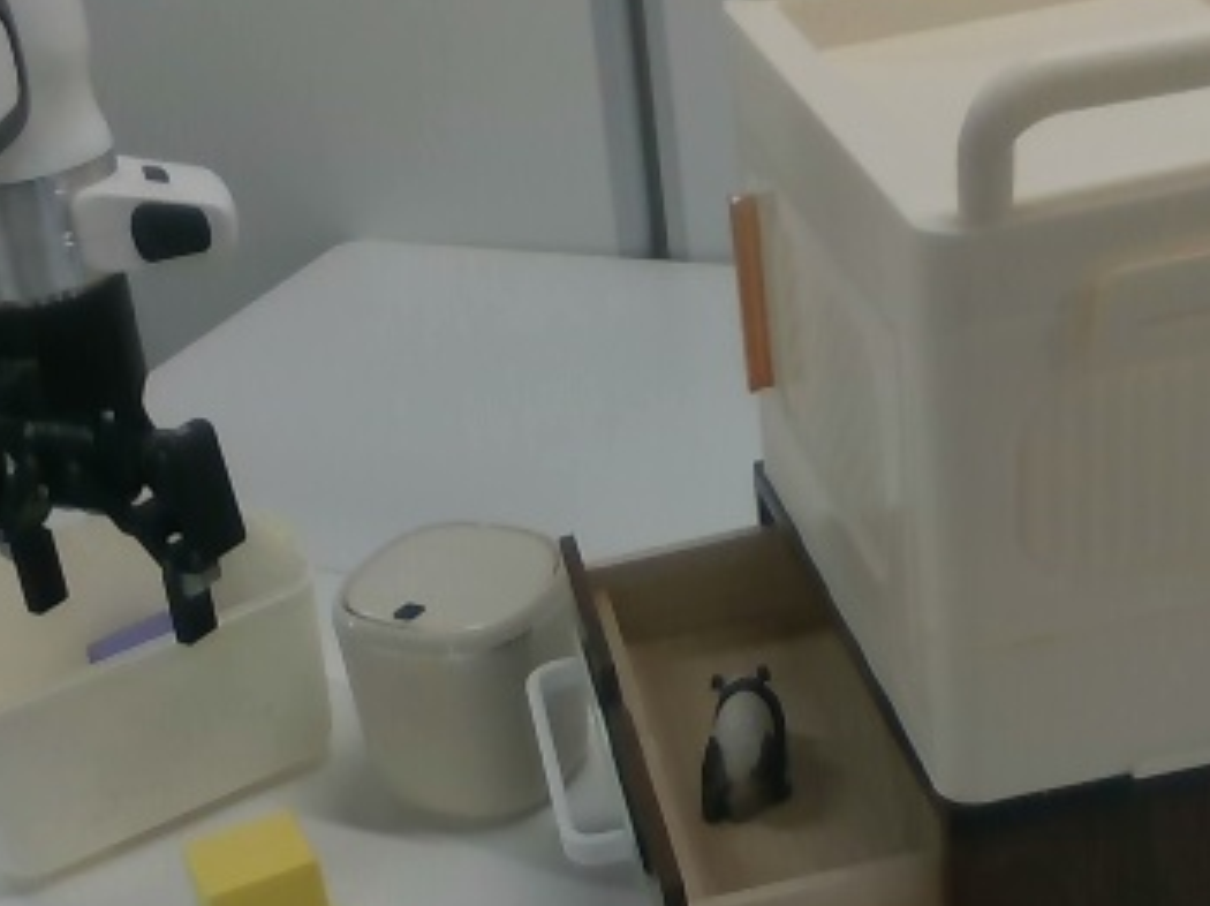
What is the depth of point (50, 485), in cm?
94.1
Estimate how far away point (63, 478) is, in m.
0.934
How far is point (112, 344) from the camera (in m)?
0.890
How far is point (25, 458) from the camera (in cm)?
92.7
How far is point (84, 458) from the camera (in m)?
0.915
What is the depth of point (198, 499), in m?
0.904
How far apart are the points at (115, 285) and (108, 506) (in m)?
0.095
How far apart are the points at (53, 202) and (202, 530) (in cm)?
14.9
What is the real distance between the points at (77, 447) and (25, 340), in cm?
6.2
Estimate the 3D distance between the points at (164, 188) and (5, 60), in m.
0.095
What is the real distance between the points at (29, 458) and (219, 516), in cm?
8.8
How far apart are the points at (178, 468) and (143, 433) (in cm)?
2.9
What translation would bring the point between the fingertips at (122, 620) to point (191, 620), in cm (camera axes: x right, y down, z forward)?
3.9, 0.2, -3.5
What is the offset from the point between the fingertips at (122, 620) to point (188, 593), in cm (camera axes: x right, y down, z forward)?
3.9, -1.0, -4.3
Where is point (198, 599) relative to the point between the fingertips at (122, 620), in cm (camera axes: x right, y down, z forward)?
4.3, -0.7, -4.1
